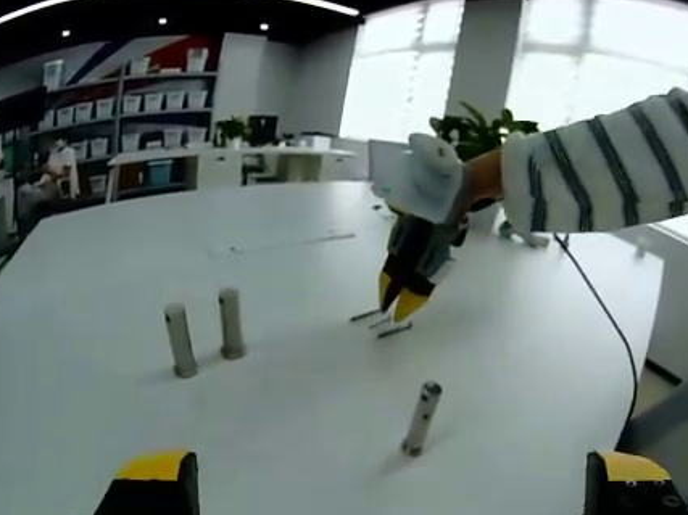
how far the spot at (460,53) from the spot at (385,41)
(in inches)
I'd say 51.5 in.
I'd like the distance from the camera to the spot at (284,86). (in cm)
It's 525.5 cm away.
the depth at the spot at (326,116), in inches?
181.4 in, roughly.
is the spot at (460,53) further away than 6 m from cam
No.
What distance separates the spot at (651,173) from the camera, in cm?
The depth is 18.9 cm.
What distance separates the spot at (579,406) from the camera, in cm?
It's roughly 26.4 cm from the lens.
